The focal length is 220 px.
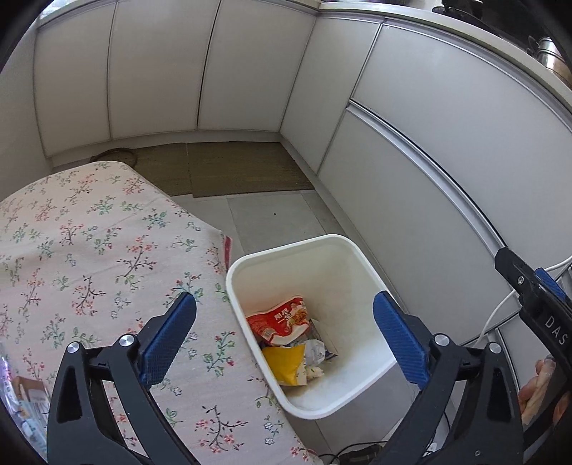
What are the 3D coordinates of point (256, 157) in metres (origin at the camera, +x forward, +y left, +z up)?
(0.940, 0.128, 0.339)

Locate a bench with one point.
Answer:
(89, 250)

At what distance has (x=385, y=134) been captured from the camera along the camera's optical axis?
0.50 meters

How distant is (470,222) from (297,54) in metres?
0.89

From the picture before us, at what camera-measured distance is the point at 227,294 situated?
0.25 m

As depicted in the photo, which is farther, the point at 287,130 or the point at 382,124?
the point at 287,130

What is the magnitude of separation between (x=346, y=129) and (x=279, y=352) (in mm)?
633

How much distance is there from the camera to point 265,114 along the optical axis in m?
0.91

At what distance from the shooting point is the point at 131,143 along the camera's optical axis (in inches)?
29.02

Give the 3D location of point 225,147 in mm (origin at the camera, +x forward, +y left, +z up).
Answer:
(934, 274, 396)

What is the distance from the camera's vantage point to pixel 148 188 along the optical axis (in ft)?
1.04

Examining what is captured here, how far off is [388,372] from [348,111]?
771 mm

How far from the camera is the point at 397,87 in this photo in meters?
0.42

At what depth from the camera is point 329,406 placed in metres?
0.18

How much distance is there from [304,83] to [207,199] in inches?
24.13

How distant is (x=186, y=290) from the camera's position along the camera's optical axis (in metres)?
0.23

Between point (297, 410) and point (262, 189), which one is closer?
point (297, 410)

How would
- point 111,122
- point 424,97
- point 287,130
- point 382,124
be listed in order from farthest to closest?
point 287,130 → point 111,122 → point 382,124 → point 424,97

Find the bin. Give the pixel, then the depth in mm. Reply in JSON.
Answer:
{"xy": [368, 269], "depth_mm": 333}
